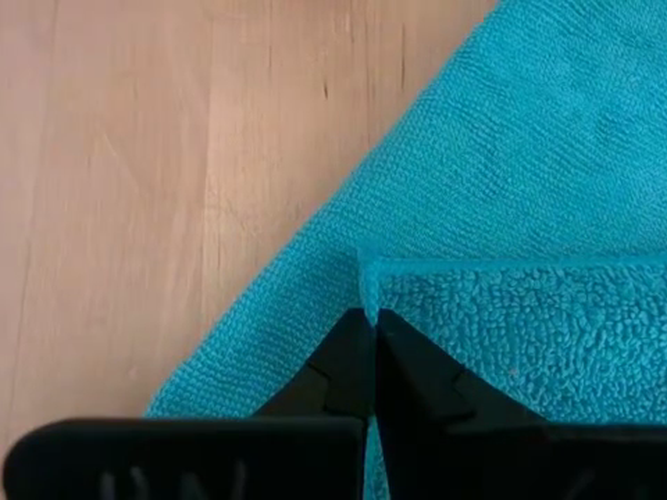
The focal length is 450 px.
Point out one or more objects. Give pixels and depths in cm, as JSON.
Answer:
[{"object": "teal towel", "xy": [606, 182], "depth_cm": 12.6}, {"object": "bench", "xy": [66, 182], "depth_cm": 12.5}]

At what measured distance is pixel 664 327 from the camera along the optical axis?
116 millimetres

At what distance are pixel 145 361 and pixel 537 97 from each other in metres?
0.13

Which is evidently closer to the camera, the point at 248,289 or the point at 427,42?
the point at 248,289

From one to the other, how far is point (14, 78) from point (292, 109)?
3.22 inches

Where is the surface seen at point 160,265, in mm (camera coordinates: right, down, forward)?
(-47, 4, 122)

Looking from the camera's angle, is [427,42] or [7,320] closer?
[7,320]

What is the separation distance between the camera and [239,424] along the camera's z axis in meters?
0.04

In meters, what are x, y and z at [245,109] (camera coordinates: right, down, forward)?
(-0.026, -0.041, 0.132)

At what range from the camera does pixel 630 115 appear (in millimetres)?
130

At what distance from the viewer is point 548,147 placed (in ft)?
0.42

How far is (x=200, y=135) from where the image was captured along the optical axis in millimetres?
130

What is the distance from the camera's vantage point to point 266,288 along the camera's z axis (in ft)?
0.38

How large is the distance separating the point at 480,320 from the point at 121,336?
0.09 m

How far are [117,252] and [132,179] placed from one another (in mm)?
21

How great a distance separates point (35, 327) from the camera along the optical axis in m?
0.12

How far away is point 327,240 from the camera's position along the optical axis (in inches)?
4.71
